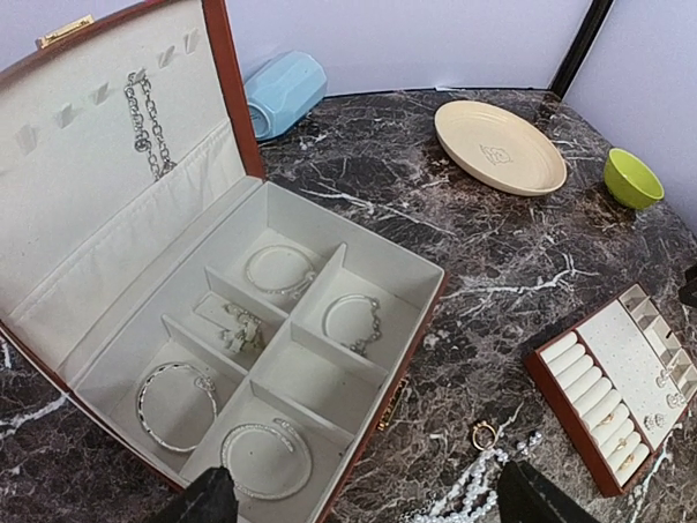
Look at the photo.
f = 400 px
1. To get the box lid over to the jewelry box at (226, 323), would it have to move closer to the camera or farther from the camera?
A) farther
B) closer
A
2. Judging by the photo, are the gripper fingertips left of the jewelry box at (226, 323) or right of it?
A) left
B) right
B
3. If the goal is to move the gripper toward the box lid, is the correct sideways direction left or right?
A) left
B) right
A
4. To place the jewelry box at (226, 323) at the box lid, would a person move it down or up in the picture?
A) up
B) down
A
